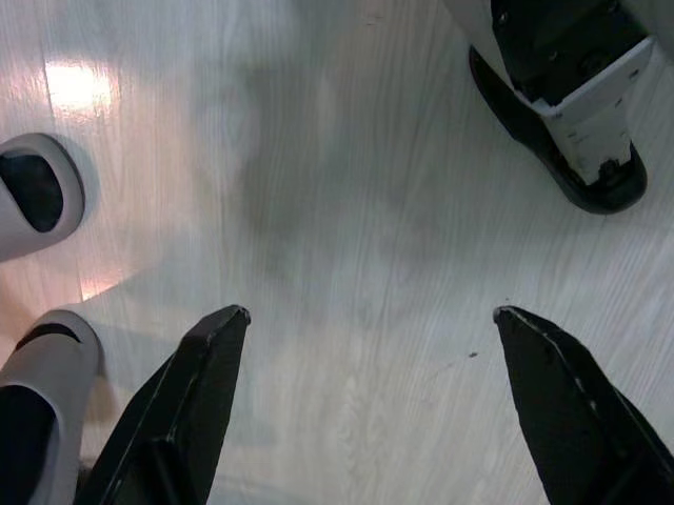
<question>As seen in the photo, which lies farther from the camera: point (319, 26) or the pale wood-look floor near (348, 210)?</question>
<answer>The pale wood-look floor near (348, 210) is further.</answer>
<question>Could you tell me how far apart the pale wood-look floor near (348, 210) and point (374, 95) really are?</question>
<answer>roughly 109 millimetres</answer>
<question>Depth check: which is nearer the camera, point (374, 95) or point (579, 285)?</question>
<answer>Point (374, 95), it seems.</answer>
